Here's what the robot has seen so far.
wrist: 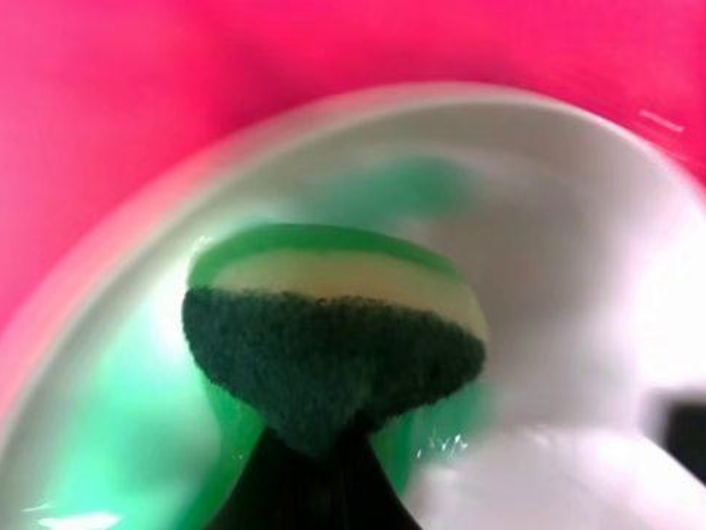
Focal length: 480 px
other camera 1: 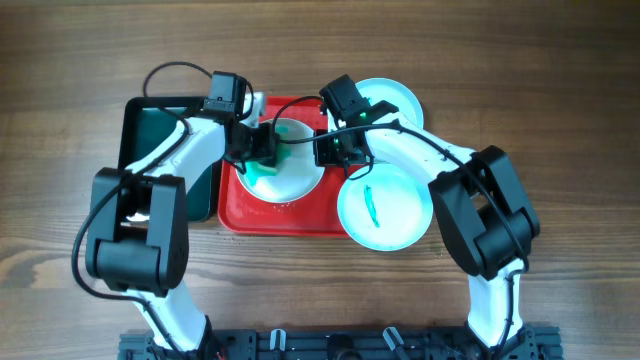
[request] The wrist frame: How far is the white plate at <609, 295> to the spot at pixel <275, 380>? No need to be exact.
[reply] I get 4 inches.
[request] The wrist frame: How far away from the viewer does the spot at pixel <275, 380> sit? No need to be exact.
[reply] I'd estimate 3 inches.
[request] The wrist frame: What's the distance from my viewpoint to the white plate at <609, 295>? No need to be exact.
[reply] Approximately 5 inches.
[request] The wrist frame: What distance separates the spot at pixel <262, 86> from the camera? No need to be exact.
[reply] About 4 inches.
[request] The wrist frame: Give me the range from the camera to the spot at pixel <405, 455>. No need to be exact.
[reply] That's 5 inches.
